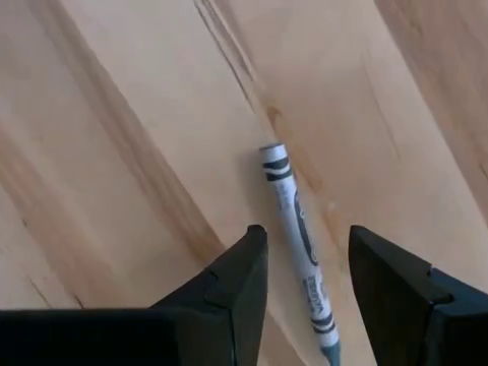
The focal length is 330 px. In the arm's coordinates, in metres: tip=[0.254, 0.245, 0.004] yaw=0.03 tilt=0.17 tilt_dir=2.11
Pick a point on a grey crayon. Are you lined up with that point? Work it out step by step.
Grey crayon: at (299, 229)
Going straight down, the gripper lands at: (313, 228)
Offset right in the image ≈ -0.005 m
Offset up in the image ≈ 0.000 m
Image right, in the arm's axes = (cos(yaw), sin(yaw)) = (cos(0.03), sin(0.03)) = (1.000, 0.030)
Image up, in the arm's axes = (-sin(yaw), cos(yaw)) = (-0.030, 1.000)
Move = offset right × image right + offset up × image up = -0.005 × (1.000, 0.030) + 0.000 × (-0.030, 1.000) = (-0.005, 0.000) m
Target = tip + move = (0.254, 0.245) + (-0.005, 0.000) = (0.249, 0.245) m
Length of the move = √((-0.005)² + 0.000²) = 0.005 m
Lined up (within 0.02 m)? 0.005 < 0.02, so yes
